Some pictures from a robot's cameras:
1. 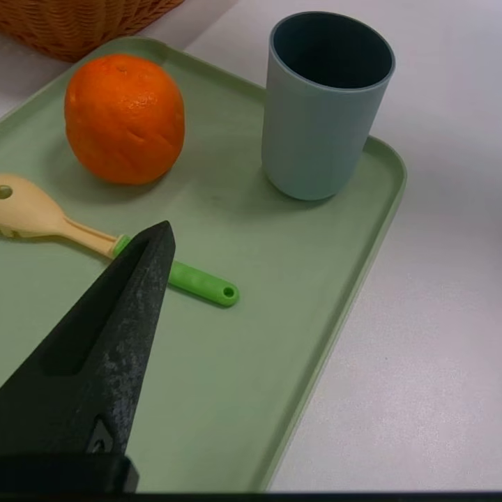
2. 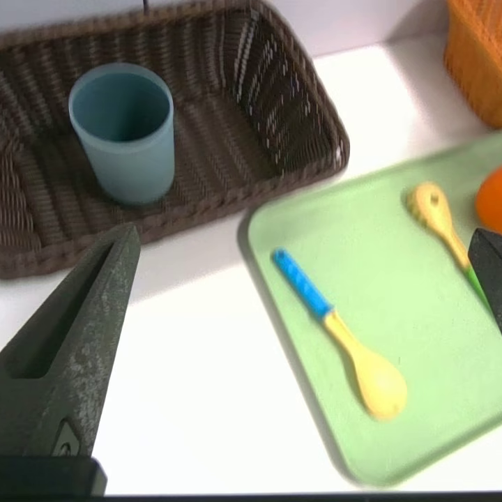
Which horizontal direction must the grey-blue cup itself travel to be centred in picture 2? right
